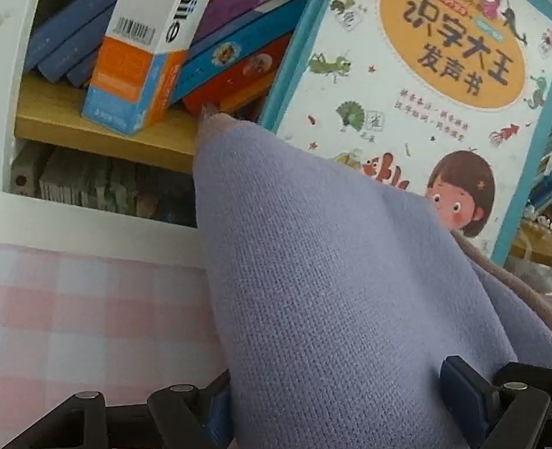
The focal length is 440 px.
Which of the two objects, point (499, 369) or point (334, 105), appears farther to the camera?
point (334, 105)

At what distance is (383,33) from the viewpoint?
0.275 meters

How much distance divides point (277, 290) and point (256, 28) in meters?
0.242

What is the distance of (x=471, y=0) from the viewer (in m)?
0.283

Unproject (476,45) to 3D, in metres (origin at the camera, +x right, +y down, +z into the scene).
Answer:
(0.149, -0.143, 0.294)

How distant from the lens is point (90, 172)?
0.974ft

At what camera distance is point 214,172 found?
17.2 centimetres

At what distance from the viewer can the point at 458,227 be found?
32.7 centimetres

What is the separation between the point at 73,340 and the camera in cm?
17.9

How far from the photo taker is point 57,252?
0.722 feet

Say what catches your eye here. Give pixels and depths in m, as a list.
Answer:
- purple knit (327, 325): 0.128 m
- bookshelf (59, 121): 0.253 m

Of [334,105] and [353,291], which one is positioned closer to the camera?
[353,291]

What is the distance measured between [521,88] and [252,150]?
27.0 cm

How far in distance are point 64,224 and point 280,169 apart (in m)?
0.149

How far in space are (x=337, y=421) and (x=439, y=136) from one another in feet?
0.822

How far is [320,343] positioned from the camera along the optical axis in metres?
0.124

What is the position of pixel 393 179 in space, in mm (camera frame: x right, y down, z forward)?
(83, -32, 302)

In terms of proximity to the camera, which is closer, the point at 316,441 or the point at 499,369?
the point at 316,441
